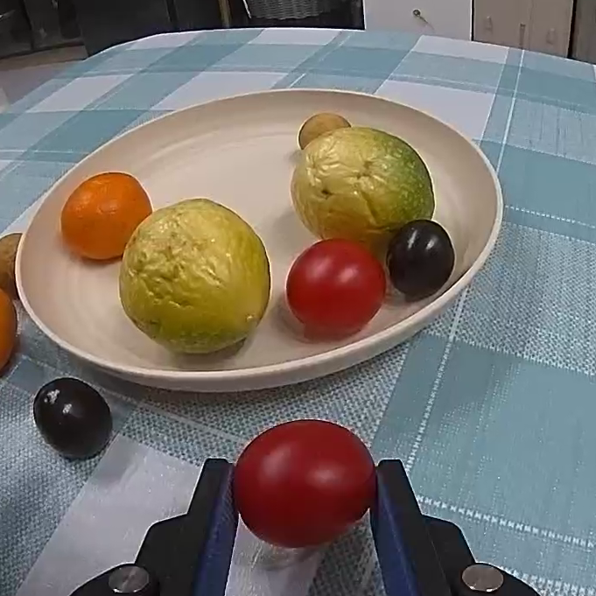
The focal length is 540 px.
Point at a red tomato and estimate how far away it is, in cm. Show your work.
Location: (303, 482)
Edge pixels: (304, 420), (304, 548)
Apparent size = 548 − 420 = 128 px
Physical size ≈ 3.0 cm
Depth = focal length × physical size / apparent size = 540 × 3.0 / 128 = 12.7 cm
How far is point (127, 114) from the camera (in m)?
0.375
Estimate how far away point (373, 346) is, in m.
0.159
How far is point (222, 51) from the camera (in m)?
0.459
